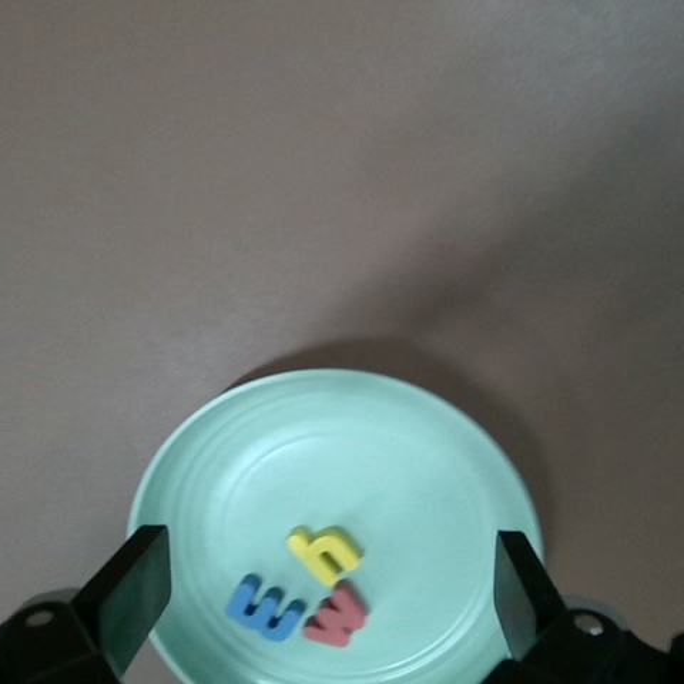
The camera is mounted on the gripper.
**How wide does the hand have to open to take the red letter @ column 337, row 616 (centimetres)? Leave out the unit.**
2.3

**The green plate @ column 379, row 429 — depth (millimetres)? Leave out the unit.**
272

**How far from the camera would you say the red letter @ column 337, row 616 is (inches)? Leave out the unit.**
11.3

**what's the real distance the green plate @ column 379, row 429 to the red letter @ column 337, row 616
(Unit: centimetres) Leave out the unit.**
10.4

